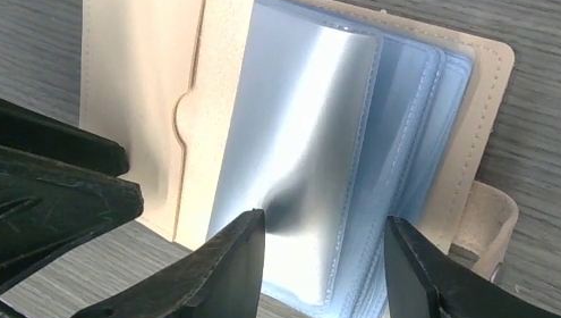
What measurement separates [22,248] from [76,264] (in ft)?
0.254

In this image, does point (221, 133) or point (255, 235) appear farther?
point (221, 133)

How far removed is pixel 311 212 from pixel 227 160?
0.037 metres

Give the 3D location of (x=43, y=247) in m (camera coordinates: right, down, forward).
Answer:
(-0.079, 0.030, 0.172)

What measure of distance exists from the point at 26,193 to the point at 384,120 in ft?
0.372

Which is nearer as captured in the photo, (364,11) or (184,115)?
(364,11)

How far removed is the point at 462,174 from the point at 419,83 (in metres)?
0.032

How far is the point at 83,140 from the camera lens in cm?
19.2

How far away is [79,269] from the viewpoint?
0.241 meters

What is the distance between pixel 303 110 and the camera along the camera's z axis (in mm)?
143

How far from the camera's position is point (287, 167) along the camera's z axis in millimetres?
151

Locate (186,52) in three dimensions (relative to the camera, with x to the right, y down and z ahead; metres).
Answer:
(-0.033, -0.038, 0.182)

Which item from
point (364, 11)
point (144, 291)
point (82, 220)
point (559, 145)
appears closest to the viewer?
point (144, 291)

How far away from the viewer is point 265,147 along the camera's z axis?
0.155 meters

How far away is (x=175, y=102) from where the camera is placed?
0.188 metres

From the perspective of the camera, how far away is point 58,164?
166mm

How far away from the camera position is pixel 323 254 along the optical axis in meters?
0.151

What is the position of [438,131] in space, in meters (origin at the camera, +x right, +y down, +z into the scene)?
(0.047, -0.008, 0.141)

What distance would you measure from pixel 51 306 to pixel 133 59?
0.459 ft

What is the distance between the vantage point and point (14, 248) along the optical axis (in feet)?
0.548

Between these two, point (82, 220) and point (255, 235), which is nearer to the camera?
point (255, 235)

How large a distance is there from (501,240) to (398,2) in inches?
3.10

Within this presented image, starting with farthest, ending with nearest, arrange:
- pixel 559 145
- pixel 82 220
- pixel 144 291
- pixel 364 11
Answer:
pixel 82 220
pixel 364 11
pixel 559 145
pixel 144 291
